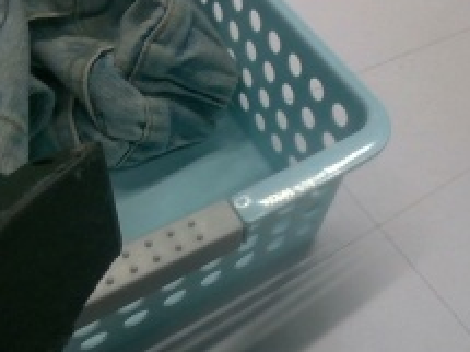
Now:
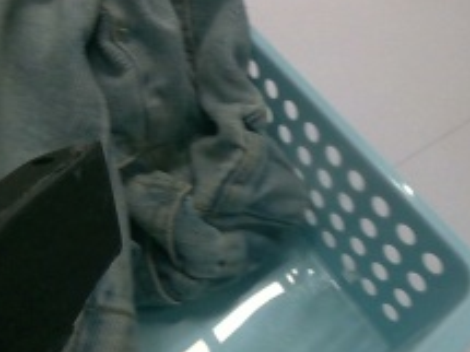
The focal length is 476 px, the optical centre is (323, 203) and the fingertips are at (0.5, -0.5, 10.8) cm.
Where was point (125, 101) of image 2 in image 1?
out of view
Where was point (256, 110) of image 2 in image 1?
out of view
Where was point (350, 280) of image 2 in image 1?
[279, 163]
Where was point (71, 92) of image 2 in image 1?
out of view
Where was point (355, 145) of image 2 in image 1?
[271, 2]
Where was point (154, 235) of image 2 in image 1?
[70, 85]
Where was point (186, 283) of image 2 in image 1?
[106, 144]
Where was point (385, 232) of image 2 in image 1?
[301, 94]
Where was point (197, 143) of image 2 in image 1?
[126, 11]
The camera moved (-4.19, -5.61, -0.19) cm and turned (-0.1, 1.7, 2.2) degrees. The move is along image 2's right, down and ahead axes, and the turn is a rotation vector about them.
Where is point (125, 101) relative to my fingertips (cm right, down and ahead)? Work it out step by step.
In image 1: out of view, so can't triangulate
Depth: about 18.2 cm
Right of the camera = (x - centre x) * depth / focal length = (125 - 323) * 18.2 / 476 = -7.6 cm
Down from the camera = (y - centre y) * depth / focal length = (101 - 203) * 18.2 / 476 = -3.9 cm
From the fingertips = (right, down, depth) - fingertips = (-7.6, -3.9, 18.2) - (0.5, -0.5, 10.8) = (-8.1, -3.4, 7.4) cm
Would closing now pinch that exact spot? no
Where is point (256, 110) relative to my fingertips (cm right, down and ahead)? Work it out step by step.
In image 1: out of view, so can't triangulate
Depth: about 19.9 cm
Right of the camera = (x - centre x) * depth / focal length = (256 - 323) * 19.9 / 476 = -2.8 cm
Down from the camera = (y - centre y) * depth / focal length = (110 - 203) * 19.9 / 476 = -3.9 cm
From the fingertips = (right, down, depth) - fingertips = (-2.8, -3.9, 19.9) - (0.5, -0.5, 10.8) = (-3.3, -3.4, 9.1) cm
Would closing now pinch that exact spot? no
